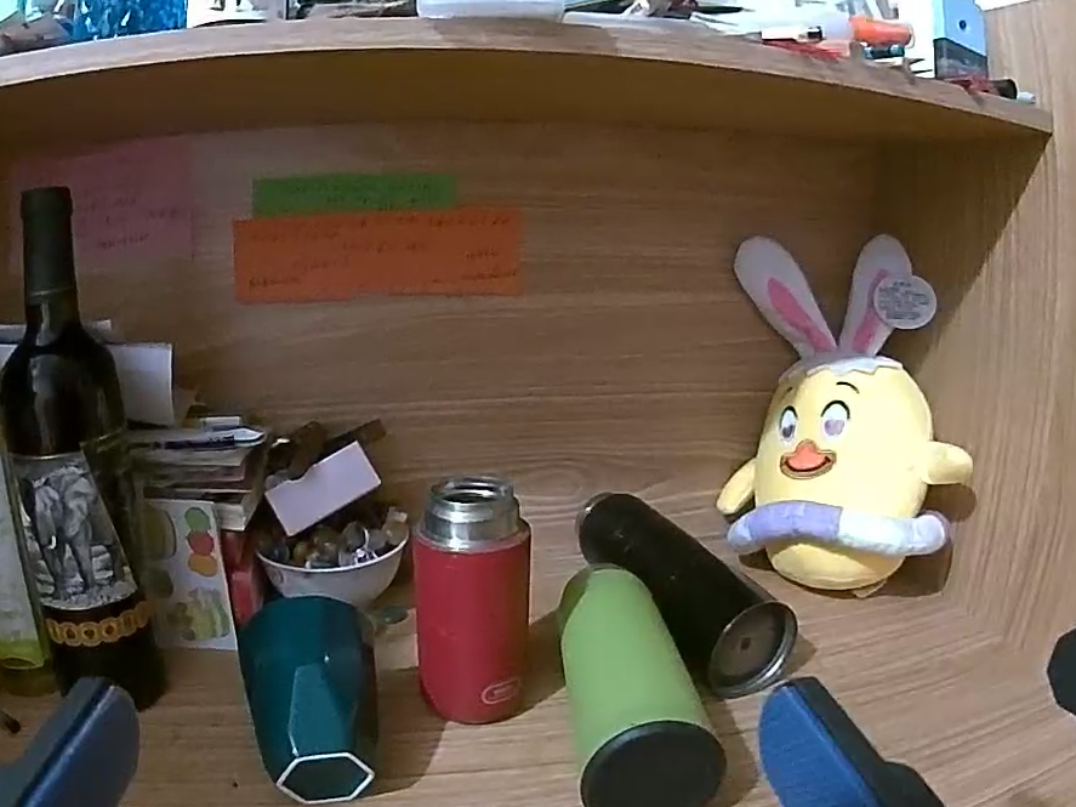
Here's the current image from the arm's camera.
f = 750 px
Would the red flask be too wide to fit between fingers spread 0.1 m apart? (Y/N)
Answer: N
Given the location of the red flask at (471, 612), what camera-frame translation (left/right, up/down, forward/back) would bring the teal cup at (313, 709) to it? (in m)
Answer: 0.074 m right; 0.039 m up; 0.045 m forward
